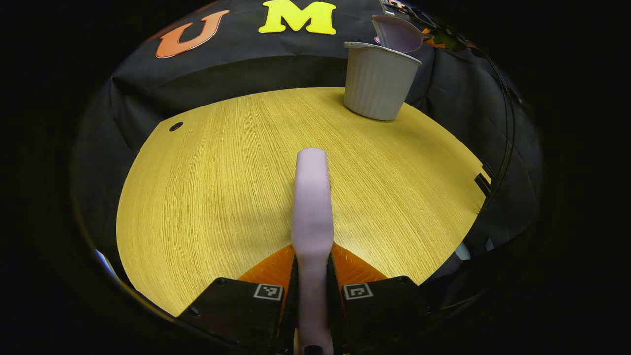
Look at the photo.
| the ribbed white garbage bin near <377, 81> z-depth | 25.4cm |
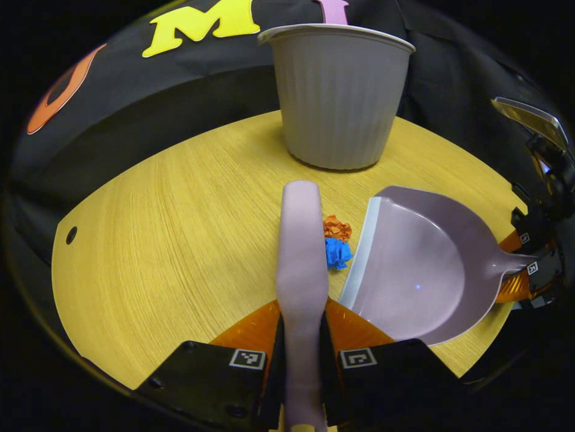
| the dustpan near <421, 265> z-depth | 16.4cm |
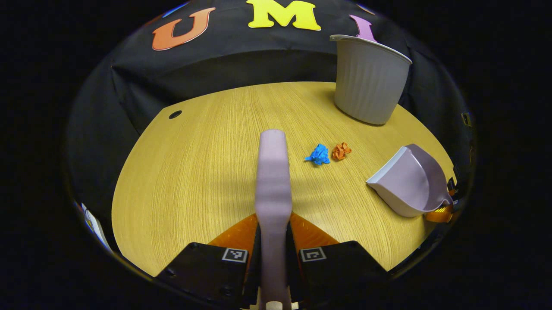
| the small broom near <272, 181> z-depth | 12.7cm |
